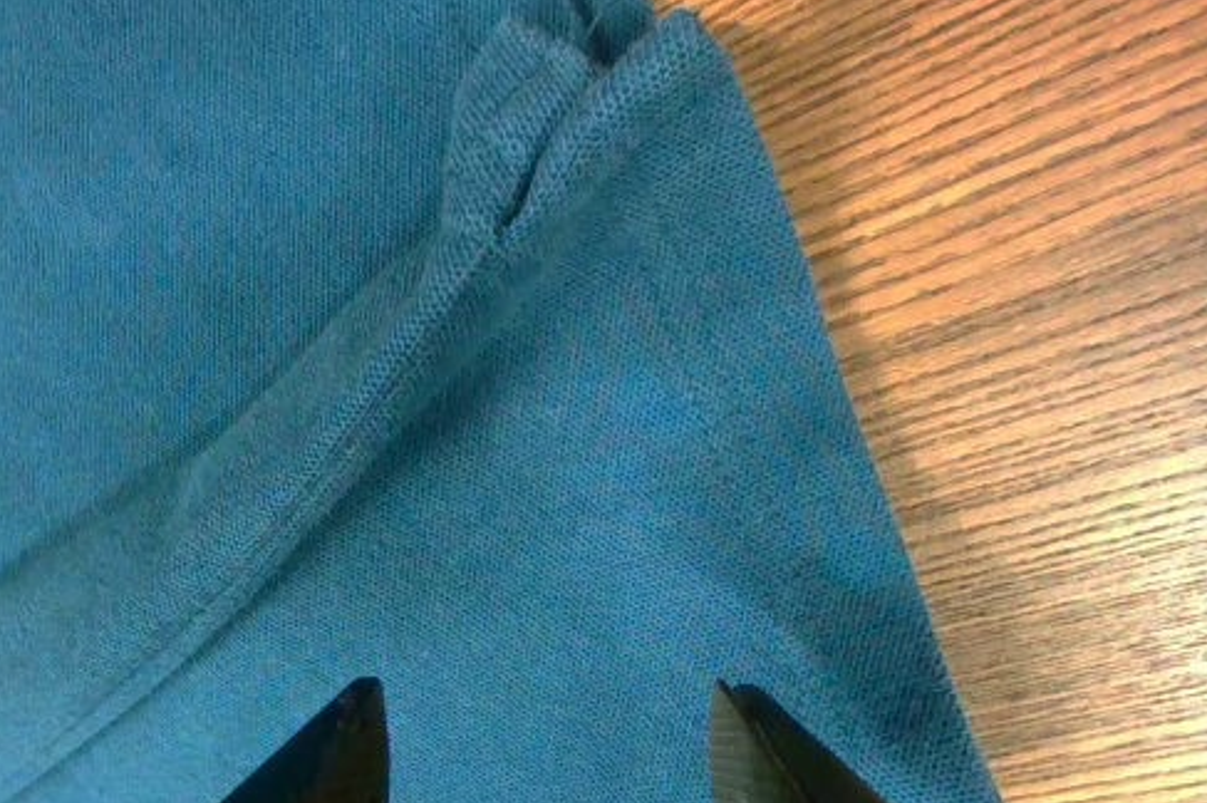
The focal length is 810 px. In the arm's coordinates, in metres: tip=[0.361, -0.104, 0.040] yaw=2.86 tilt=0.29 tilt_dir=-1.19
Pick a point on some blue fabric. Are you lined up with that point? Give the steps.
Blue fabric: pixel (313, 387)
Where the gripper would land: (620, 565)
Error right in the picture ~ -0.056 m
Error up in the picture ~ 0.029 m
Picture right, in the arm's axes = (cos(yaw), sin(yaw)) = (cos(2.86), sin(2.86)) = (-0.961, 0.278)
Picture up, in the arm's axes = (-sin(yaw), cos(yaw)) = (-0.278, -0.961)
Move = error right * picture right + error up * picture up = -0.056 * (-0.961, 0.278) + 0.029 * (-0.278, -0.961) = (0.046, -0.043) m
Target = tip + move = (0.361, -0.104) + (0.046, -0.043) = (0.407, -0.147) m
Distance to move = sqrt(0.046**2 + (-0.043)**2) = 0.063 m
Lined up (within 0.02 m)? 0.063 >= 0.02, so no
